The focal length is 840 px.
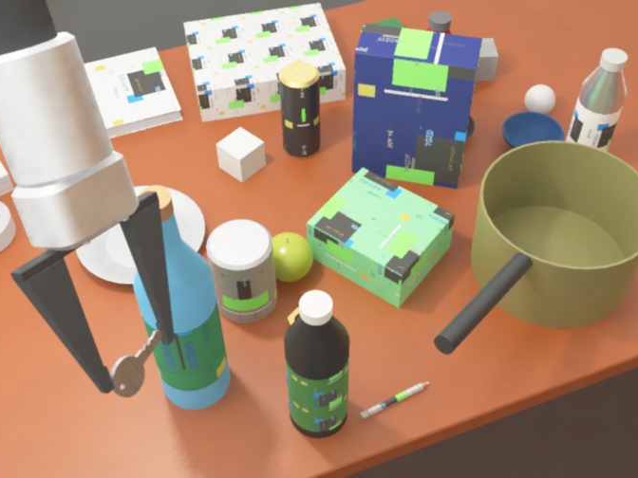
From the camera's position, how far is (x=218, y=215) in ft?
3.645

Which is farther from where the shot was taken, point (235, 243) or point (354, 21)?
point (354, 21)

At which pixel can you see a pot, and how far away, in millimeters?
(559, 226), 1087 millimeters

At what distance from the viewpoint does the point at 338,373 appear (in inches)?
32.03

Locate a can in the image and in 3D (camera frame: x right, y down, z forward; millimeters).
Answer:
(243, 270), at (-83, 35, 918)

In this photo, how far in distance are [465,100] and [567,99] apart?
0.305 meters

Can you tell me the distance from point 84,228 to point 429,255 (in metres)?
0.579

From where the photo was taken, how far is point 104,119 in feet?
3.963

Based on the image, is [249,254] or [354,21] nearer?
[249,254]

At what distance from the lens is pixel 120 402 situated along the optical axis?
3.056 feet

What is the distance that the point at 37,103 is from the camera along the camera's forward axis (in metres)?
0.474

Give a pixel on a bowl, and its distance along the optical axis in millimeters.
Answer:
[531, 129], 1202 millimeters

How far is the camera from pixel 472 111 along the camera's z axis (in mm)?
1239

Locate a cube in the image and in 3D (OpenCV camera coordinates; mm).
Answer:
[241, 155], at (-103, -112, 1120)

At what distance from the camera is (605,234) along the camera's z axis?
107.7cm

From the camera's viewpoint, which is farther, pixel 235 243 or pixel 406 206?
pixel 406 206

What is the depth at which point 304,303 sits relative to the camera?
76.9 cm

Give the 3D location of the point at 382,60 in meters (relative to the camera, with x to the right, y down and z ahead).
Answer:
(0.075, -0.213, 1.004)

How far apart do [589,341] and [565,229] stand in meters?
0.170

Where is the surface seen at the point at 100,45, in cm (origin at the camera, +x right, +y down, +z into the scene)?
(-62.9, -55.8, 240.5)

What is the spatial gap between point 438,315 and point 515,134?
0.337 metres
